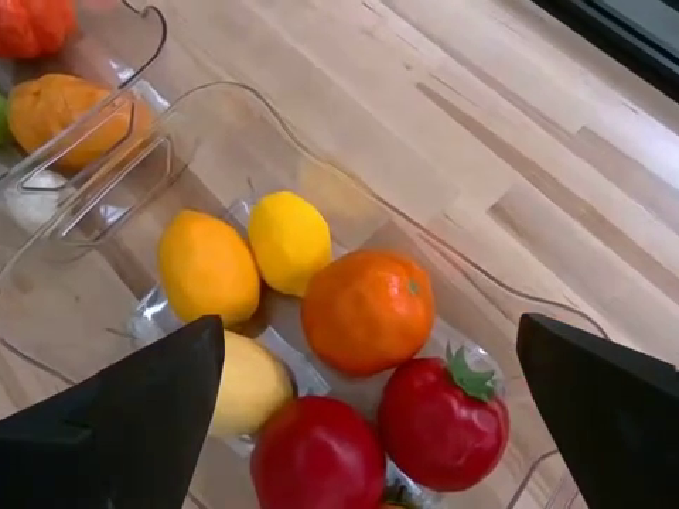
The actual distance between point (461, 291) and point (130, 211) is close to 25 centimeters.
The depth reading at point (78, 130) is 29 centimeters.
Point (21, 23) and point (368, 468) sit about 39 centimeters from each other.
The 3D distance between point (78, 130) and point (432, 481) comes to 29 centimeters.
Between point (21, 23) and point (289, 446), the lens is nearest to point (289, 446).
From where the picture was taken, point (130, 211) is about 34 centimeters away.
